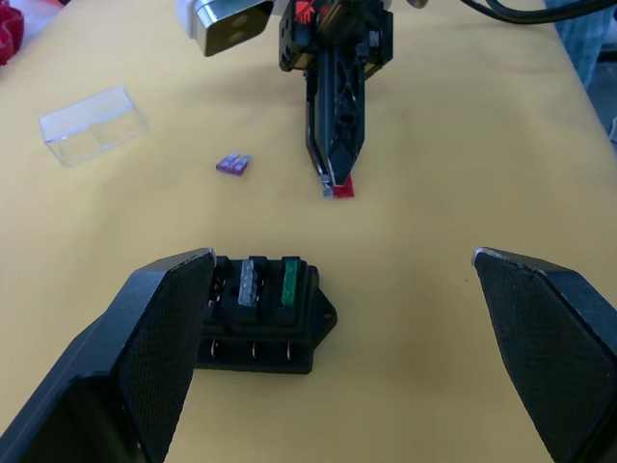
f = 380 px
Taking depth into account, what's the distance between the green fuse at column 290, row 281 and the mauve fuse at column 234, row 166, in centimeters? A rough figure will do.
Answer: About 11cm.
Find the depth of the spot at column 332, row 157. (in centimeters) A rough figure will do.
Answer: Approximately 21cm.
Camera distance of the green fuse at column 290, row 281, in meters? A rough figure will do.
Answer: Around 0.16m.
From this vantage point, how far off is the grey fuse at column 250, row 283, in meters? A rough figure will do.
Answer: 0.16m, roughly.
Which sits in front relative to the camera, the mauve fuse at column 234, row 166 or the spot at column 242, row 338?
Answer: The spot at column 242, row 338, by the look of it.
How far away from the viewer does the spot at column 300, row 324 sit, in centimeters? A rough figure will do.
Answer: Roughly 15cm from the viewpoint.
